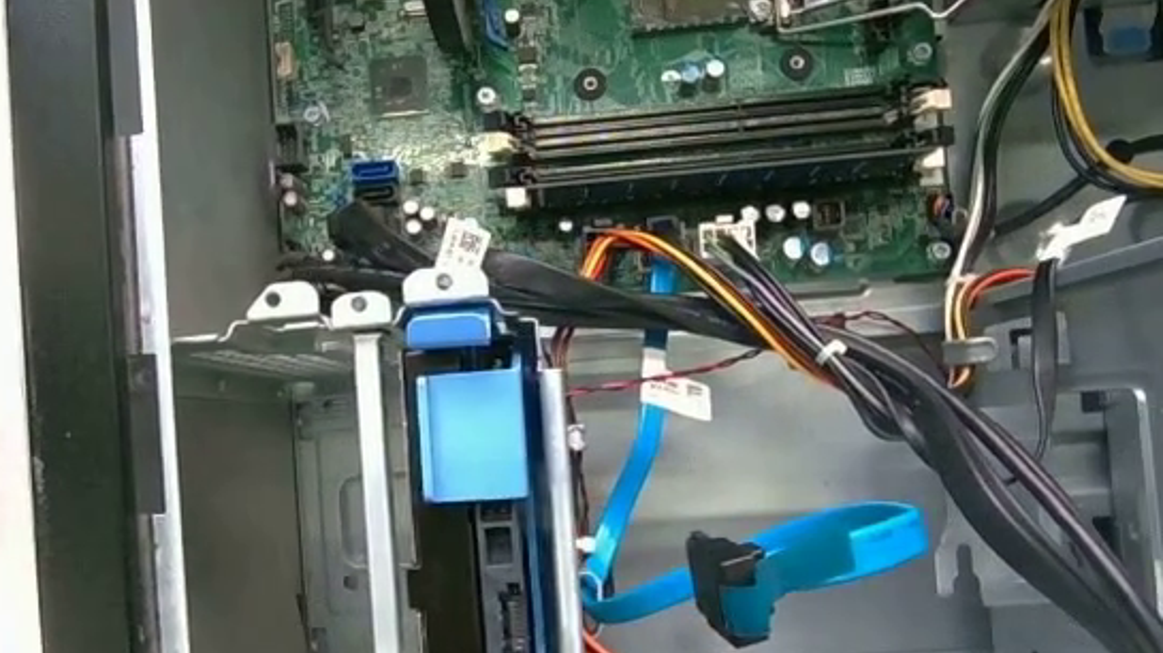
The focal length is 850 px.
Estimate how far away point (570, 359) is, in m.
0.321
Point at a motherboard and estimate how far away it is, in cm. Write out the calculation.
Position in the image: (549, 58)
Opposite edges: (274, 78), (937, 78)
Size in the image = 937 - 274 = 663 px
True size ~ 24.3 cm
Distance = focal length * true size / size in the image = 850 * 24.3 / 663 = 31.2 cm
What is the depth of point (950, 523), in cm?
25.7
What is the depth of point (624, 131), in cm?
30.3
